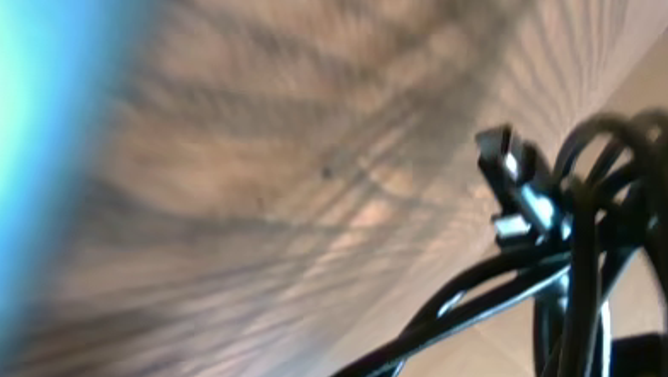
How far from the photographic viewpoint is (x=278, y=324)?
141mm

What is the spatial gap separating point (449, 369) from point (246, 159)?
93.3cm

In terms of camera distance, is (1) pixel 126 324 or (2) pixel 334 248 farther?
(2) pixel 334 248

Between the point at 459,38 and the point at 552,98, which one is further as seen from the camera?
the point at 552,98

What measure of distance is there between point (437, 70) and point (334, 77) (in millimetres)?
37

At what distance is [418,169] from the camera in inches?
5.79

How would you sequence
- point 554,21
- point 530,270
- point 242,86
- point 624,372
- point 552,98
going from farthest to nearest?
point 552,98 → point 624,372 → point 554,21 → point 530,270 → point 242,86

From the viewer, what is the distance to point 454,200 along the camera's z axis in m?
0.236

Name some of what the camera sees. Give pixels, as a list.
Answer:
- small plug (508,181)

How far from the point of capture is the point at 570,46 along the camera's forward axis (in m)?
0.210

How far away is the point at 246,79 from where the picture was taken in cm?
6.0

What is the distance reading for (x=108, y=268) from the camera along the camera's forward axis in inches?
2.51

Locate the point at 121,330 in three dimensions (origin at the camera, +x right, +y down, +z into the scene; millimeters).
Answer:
(-28, 19, 76)

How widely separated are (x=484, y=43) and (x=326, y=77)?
58mm

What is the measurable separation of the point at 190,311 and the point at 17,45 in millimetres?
58

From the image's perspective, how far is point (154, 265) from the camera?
0.071 meters

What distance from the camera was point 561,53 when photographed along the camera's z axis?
0.204 metres

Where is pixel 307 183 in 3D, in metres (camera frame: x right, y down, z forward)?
(-0.004, -0.001, 0.092)
